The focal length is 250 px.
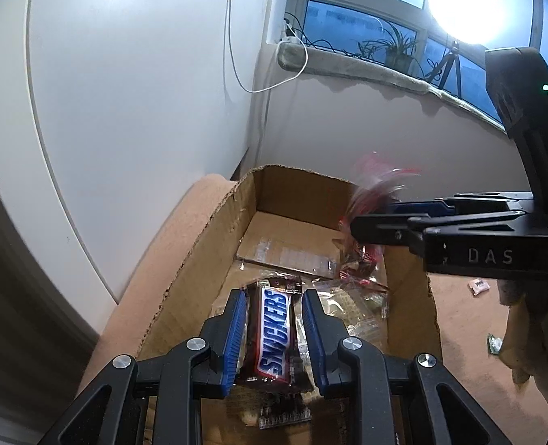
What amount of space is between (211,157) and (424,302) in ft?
1.25

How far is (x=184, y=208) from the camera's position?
0.994 ft

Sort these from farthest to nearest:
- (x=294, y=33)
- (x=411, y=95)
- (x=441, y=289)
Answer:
1. (x=294, y=33)
2. (x=411, y=95)
3. (x=441, y=289)

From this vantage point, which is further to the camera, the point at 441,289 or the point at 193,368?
the point at 441,289

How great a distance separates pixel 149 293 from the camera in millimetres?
204

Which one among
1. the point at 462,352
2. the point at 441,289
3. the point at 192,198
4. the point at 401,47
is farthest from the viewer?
the point at 401,47

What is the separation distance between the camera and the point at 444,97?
0.53 metres

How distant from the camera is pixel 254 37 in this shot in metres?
0.45

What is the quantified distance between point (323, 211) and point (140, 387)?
249 millimetres

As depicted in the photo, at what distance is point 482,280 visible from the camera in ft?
0.83

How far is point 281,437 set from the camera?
0.12 m

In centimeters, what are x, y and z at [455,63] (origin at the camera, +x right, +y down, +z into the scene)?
(57.3, -51.4, 50.8)

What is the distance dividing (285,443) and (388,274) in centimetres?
18.5

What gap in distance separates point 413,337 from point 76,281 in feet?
0.82

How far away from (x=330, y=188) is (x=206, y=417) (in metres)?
0.24

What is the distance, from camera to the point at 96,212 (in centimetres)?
15.5

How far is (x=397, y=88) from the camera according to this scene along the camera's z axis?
1.822 ft

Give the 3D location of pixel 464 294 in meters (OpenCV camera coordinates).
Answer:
(0.241, 0.088, 0.237)

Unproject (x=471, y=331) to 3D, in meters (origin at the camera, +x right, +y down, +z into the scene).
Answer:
(0.225, 0.121, 0.196)

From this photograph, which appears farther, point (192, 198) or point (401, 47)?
point (401, 47)

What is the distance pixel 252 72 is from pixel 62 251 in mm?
583

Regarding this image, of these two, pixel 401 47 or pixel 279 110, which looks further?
pixel 401 47

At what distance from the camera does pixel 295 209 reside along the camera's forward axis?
0.28 metres
